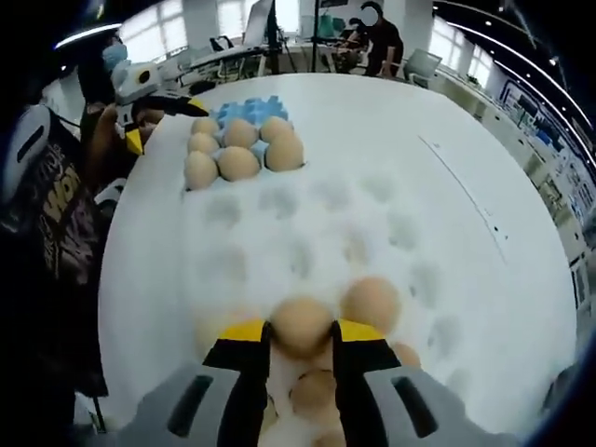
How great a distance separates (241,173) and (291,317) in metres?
0.15

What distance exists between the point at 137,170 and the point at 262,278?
1.096ft

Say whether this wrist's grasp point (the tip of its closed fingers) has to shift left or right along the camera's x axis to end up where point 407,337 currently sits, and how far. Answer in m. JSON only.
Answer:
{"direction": "right", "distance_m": 0.079}

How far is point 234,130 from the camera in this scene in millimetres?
205

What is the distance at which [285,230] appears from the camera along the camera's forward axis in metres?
0.16

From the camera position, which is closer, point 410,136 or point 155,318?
point 155,318

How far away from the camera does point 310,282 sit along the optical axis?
5.53 inches

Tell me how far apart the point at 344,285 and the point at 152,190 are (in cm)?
28.5

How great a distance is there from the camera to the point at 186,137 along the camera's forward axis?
0.982ft

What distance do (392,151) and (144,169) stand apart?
16.74 inches

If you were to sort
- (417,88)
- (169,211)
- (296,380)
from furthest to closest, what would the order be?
(417,88) > (169,211) > (296,380)

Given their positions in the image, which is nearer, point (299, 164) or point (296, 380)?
point (296, 380)

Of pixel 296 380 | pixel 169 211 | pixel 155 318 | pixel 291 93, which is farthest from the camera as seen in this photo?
pixel 291 93

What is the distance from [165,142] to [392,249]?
16.84 inches

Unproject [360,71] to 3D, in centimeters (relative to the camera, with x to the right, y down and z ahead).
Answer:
(83.3, -221.1, 198.5)

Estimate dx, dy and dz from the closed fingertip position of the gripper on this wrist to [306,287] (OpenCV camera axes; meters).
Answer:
(-0.007, -0.014, 0.011)

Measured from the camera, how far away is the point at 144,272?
16.4cm

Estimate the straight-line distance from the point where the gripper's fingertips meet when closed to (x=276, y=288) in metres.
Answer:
0.03

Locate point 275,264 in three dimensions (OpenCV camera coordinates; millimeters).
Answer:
(-20, 26, 147)

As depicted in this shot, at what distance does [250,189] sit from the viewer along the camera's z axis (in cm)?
18.6

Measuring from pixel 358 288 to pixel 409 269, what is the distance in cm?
6.8

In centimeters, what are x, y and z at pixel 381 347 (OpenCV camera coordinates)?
(3.5, 5.2, 7.0)

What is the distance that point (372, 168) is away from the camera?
23.0 centimetres

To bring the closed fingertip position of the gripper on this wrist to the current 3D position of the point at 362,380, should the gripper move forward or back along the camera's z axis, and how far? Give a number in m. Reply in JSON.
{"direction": "back", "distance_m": 0.077}

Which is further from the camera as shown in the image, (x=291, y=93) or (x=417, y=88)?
(x=417, y=88)

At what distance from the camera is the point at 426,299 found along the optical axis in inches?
5.93

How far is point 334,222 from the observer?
172 millimetres
